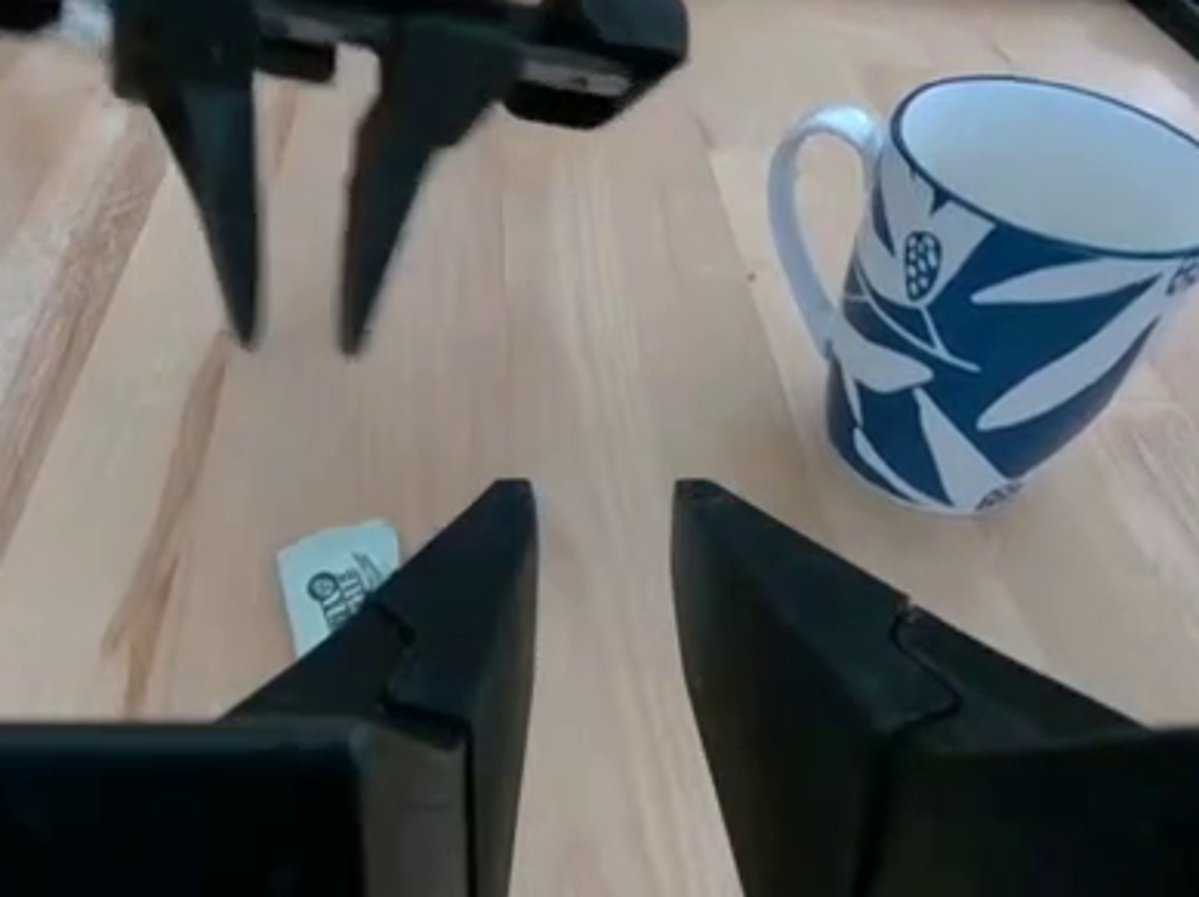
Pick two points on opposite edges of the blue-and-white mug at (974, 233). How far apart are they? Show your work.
True size ~ 11.7 cm
Opposite edges: (826, 425), (1084, 91)
Size in pixels = sqrt((1084 - 826)**2 + (425 - 91)**2) = 422 px
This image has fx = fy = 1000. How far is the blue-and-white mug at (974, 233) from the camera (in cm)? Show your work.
Depth = focal length * true size / size in pixels = 1000 * 11.7 / 422 = 27.7 cm
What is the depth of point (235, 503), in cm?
28.2
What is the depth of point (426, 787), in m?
0.044
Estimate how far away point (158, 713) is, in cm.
23.5
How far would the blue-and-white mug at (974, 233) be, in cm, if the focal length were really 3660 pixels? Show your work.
Depth = focal length * true size / size in pixels = 3660 * 11.7 / 422 = 101.5 cm
